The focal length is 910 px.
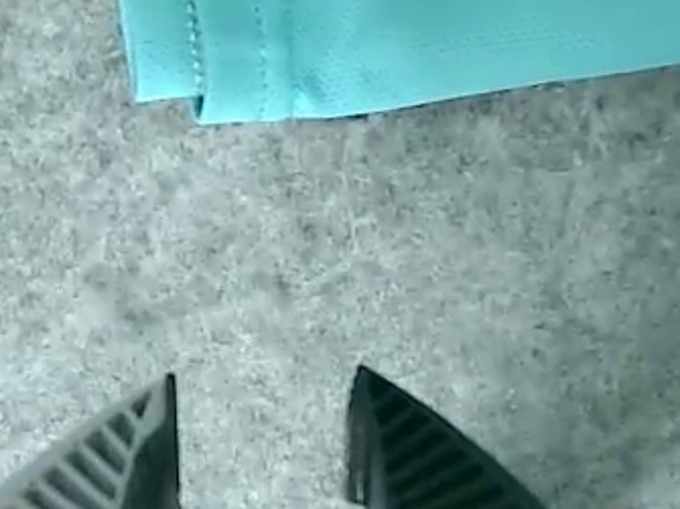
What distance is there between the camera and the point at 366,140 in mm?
198

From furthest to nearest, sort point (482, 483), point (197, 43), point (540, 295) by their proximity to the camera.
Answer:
point (540, 295) → point (197, 43) → point (482, 483)

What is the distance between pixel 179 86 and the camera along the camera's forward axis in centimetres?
17.3

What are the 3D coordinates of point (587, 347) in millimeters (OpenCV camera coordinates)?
(58, 22, 223)

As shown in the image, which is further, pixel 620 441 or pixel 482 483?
pixel 620 441

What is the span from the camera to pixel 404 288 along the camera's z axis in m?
0.212

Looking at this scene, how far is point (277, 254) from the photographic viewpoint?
0.674ft

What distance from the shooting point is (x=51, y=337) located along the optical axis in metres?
0.208

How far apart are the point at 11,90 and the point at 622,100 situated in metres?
0.129

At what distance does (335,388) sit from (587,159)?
0.253 ft

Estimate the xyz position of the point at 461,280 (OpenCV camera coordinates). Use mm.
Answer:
(28, 6, 213)

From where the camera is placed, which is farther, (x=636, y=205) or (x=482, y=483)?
(x=636, y=205)

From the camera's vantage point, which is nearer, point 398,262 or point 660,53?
point 660,53

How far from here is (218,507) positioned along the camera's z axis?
9.04 inches

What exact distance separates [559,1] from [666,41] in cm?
2.3

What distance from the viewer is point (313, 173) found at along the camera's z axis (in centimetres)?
19.9

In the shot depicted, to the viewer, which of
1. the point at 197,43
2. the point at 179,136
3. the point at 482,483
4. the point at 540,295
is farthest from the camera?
the point at 540,295

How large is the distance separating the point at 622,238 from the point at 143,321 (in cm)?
11.0

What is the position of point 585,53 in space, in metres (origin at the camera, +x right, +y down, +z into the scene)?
(0.048, -0.039, 0.184)

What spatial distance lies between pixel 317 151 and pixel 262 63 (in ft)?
0.102

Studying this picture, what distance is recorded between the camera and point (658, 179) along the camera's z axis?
209 mm

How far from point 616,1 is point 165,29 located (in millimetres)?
86

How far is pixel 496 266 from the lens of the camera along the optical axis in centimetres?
21.3
